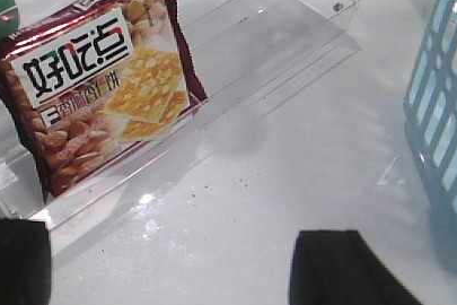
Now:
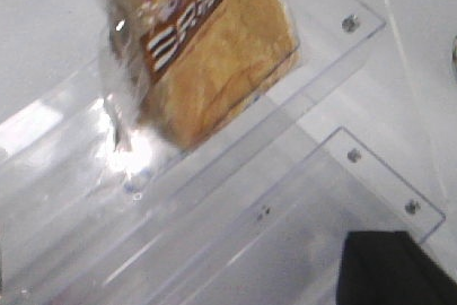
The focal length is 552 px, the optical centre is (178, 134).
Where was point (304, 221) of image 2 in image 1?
[269, 26]
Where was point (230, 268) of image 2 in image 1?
[220, 47]
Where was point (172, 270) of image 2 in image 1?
hidden
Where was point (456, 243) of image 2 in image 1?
[369, 36]
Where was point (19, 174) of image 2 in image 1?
hidden
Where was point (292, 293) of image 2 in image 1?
[260, 59]
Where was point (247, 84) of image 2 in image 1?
out of view
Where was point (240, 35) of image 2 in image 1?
out of view
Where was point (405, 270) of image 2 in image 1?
on the gripper
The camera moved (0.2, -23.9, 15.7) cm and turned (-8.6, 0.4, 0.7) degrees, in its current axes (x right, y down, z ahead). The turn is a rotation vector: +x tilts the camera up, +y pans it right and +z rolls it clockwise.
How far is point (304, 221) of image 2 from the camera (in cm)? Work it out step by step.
In image 1: (269, 26)
Lens distortion: small
Without the rotation = (269, 26) rotated by (8.6, -0.4, -0.7) degrees = (267, -64)
Parallax in y = -64 - 221 = -285 px
Pixels from centre = -64 - 134 = -198 px
Depth = (focal length * move down - pixels from centre * move ahead) / parallax = (552 * (-23.9) - (-198) * 15.7) / (-285) = (-13192.8 - (-3108.6)) / (-285) = -10084.2 / (-285) = 35.4 cm
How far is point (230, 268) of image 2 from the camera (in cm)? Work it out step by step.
In image 1: (220, 47)
Lens distortion: small
Without the rotation = (220, 47) rotated by (8.6, -0.4, -0.7) degrees = (216, -41)
Parallax in y = -41 - 268 = -309 px
Pixels from centre = -41 - 134 = -175 px
Depth = (focal length * move down - pixels from centre * move ahead) / parallax = (552 * (-23.9) - (-175) * 15.7) / (-309) = (-13192.8 - (-2747.5)) / (-309) = -10445.3 / (-309) = 33.8 cm
